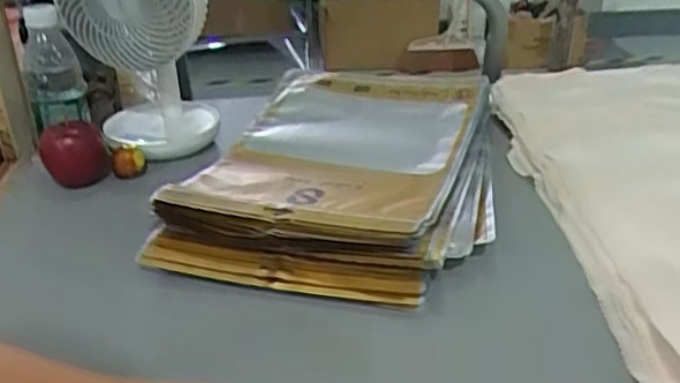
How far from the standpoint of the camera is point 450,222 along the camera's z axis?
0.607 meters

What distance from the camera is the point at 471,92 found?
83.7 centimetres

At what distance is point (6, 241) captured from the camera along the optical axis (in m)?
0.750

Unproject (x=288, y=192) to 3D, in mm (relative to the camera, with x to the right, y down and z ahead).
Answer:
(-49, 1, 655)

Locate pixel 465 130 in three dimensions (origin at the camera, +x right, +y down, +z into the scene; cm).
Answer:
(13.6, -6.6, 75.2)

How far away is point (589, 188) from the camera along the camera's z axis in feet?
2.223

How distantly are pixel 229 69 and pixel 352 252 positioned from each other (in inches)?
90.27

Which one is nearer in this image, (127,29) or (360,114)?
(127,29)

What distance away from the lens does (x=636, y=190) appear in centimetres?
64.9

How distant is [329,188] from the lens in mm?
669

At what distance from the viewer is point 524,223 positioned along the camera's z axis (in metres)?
0.643

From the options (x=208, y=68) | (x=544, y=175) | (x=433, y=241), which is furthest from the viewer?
(x=208, y=68)

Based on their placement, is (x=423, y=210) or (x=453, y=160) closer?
(x=423, y=210)

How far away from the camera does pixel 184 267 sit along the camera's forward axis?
580 mm

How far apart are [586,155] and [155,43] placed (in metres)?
0.461

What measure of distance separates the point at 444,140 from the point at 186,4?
0.307 metres

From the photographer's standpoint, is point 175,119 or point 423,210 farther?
point 175,119

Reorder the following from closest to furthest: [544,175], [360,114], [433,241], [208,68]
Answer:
[433,241] → [544,175] → [360,114] → [208,68]

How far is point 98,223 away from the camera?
2.406 ft

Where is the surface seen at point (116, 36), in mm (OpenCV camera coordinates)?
(-236, -164, 732)

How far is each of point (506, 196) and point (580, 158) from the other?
8.2 cm

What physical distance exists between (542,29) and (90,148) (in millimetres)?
2376

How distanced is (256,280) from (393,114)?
0.350m
